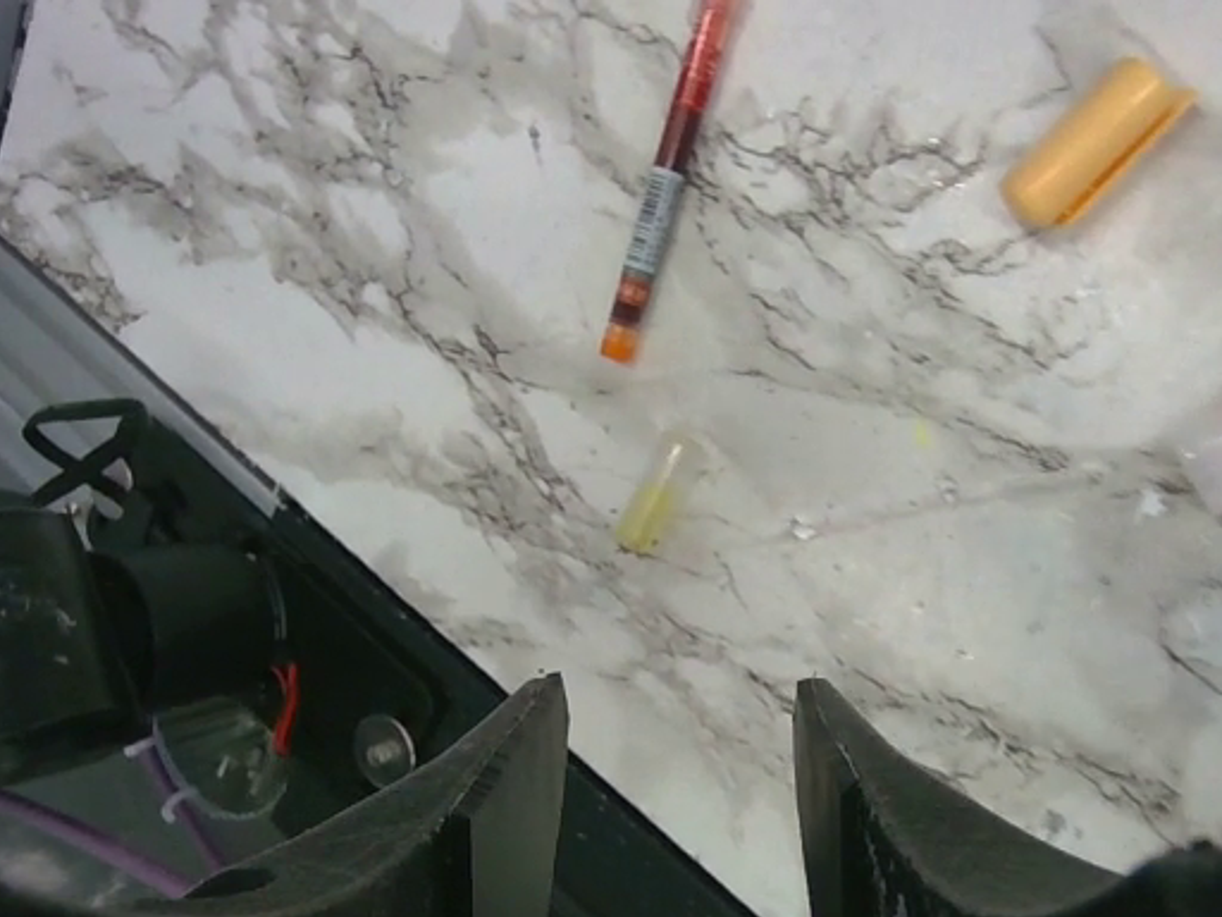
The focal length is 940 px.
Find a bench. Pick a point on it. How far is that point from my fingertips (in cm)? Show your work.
Where the fingertips would meet: pixel (677, 703), depth ~ 14.9 cm
Bench: pixel (898, 548), depth ~ 27.0 cm
Forward = object depth - fingertip depth = 27.0 - 14.9 = 12.1 cm
Right of the fingertips ~ 5.9 cm
Down from the fingertips ~ -2.9 cm
Distance = sqrt(forward**2 + right**2 + down**2) = sqrt(12.1**2 + 5.9**2 + (-2.9)**2) = 13.8 cm
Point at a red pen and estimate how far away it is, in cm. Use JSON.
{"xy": [669, 168], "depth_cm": 27.6}
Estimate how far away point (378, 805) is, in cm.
9.5
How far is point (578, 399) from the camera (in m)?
0.309
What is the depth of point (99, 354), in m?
0.411
